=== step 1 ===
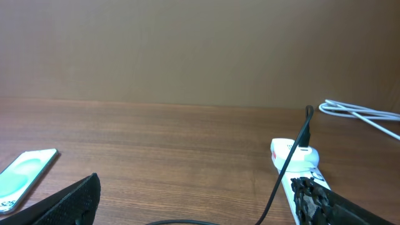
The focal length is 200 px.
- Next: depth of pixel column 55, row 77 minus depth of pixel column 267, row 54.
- 8.6cm
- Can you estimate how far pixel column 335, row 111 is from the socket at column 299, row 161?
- 37.6cm
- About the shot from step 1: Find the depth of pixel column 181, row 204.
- 30.4cm
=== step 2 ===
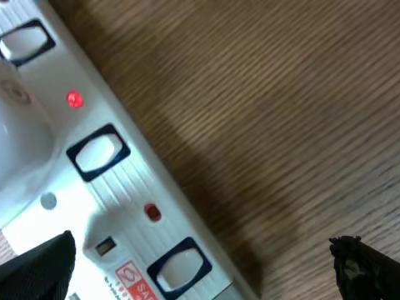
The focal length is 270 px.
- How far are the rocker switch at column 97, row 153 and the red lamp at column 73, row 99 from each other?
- 2.4cm
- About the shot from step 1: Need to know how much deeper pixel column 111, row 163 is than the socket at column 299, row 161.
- 6.5cm
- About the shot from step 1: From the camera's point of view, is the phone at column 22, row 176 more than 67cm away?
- No
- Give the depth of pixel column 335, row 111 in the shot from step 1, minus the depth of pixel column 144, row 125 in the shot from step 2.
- 46.9cm
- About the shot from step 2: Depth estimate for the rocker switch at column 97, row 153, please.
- 10.7cm
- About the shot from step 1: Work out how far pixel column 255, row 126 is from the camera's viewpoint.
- 52.2cm
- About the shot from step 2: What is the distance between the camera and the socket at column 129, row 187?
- 10.6cm
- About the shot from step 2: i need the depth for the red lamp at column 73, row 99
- 10.8cm
